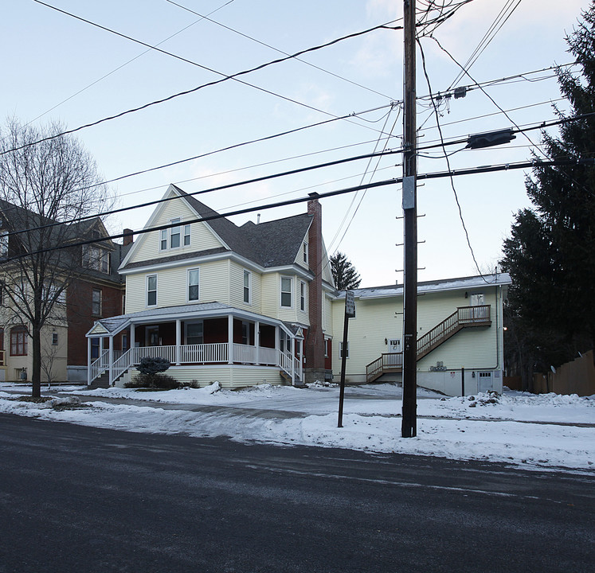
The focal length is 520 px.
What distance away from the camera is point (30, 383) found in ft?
96.5

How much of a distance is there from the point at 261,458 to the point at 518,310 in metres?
15.1

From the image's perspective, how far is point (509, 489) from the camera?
6.62 metres

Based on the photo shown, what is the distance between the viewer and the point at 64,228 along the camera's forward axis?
20656 mm

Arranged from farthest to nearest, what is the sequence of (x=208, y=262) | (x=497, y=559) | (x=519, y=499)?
(x=208, y=262), (x=519, y=499), (x=497, y=559)

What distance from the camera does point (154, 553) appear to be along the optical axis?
4.22m

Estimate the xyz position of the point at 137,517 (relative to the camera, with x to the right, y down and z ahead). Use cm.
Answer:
(-161, 233, 523)

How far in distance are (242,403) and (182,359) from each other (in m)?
7.76

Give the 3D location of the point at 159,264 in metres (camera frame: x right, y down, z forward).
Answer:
(-7.64, -1.21, 28.86)

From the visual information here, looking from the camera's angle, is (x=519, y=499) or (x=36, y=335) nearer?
(x=519, y=499)

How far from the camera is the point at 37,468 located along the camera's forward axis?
7.80 meters

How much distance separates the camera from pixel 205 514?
5.34 meters

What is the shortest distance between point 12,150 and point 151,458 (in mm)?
14395

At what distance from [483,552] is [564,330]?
1644cm

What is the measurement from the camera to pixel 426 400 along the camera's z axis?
19.0m

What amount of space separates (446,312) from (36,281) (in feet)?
72.3

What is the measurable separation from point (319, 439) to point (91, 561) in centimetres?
742

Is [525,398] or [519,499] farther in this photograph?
[525,398]

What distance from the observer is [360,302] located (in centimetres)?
3362

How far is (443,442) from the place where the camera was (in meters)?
10.1

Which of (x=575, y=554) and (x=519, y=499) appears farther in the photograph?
(x=519, y=499)

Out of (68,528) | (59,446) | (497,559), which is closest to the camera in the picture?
(497,559)

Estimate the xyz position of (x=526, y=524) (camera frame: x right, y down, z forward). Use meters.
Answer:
(2.25, 2.33, 5.10)
